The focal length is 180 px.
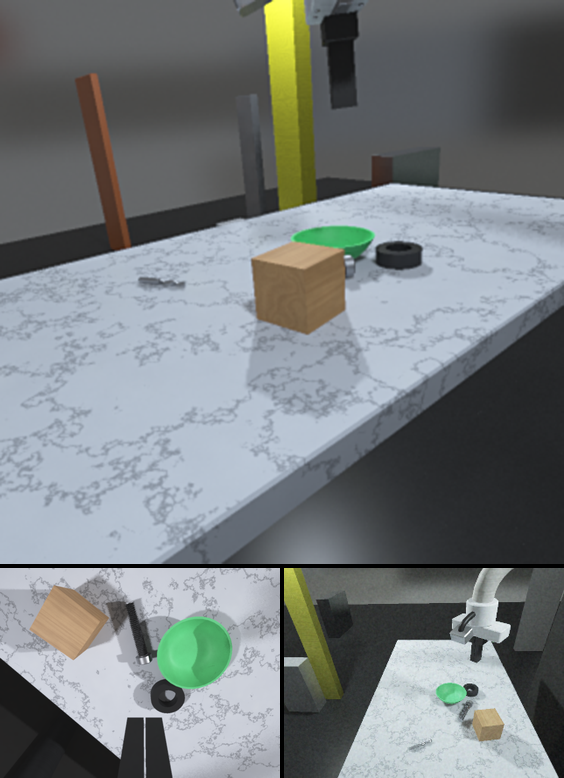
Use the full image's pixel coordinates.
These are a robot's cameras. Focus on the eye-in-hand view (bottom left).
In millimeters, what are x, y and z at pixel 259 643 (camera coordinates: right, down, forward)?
(188, -46, 278)

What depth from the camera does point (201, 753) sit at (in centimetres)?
36.0

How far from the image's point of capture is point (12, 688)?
2.102ft

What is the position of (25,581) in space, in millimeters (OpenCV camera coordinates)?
(-162, -129, 250)

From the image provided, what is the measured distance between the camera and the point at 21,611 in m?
0.264

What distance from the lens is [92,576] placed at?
0.808 feet

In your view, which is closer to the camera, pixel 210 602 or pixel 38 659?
pixel 210 602

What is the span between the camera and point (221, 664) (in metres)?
0.267

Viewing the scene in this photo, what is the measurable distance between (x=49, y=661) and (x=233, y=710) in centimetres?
33.4

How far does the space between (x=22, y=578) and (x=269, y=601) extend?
35.5cm

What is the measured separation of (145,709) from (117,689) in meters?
0.064

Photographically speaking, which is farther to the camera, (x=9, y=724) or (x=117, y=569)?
(x=9, y=724)

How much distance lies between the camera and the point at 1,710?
1.839ft

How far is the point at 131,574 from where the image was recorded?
0.804ft

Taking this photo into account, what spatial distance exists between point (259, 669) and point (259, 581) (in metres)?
0.134

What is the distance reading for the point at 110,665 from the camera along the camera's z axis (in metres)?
0.294

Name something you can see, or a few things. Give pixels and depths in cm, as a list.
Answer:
- bowl (194, 652): 28.0 cm
- block (68, 621): 20.9 cm
- bolt (137, 636): 25.8 cm

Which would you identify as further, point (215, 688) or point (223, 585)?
point (215, 688)
